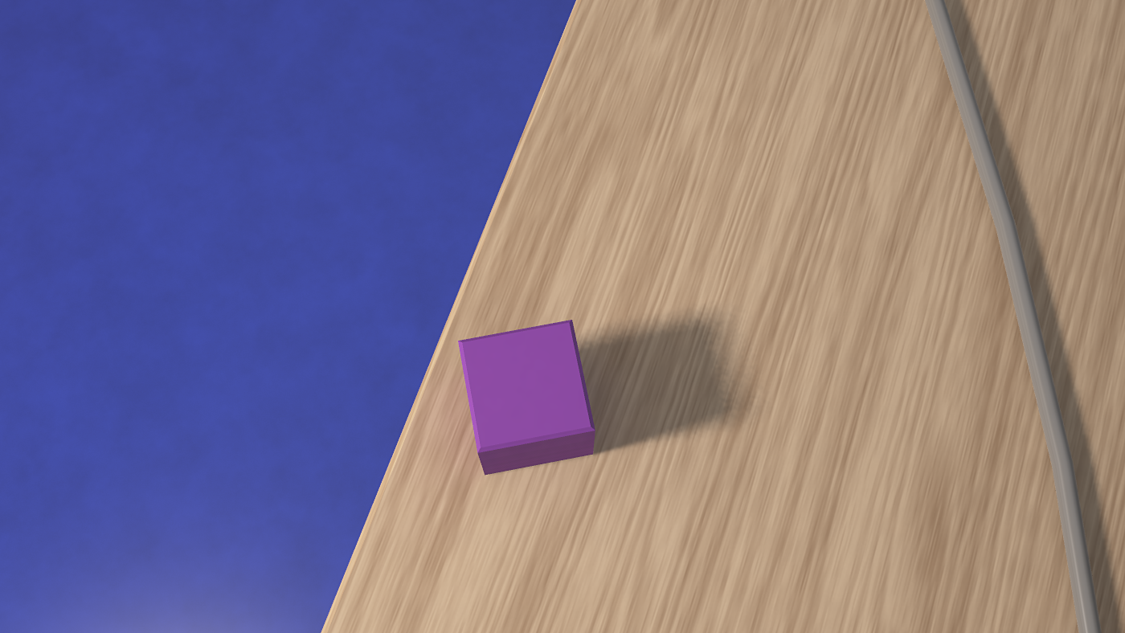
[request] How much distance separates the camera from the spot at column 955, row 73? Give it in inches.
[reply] 14.5 in
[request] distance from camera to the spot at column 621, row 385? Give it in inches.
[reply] 13.4 in
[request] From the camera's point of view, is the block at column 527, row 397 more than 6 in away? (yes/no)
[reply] yes
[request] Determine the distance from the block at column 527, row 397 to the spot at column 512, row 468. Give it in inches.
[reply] 1.2 in
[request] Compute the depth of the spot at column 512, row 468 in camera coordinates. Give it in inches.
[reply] 13.0 in
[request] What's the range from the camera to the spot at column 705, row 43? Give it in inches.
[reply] 14.8 in
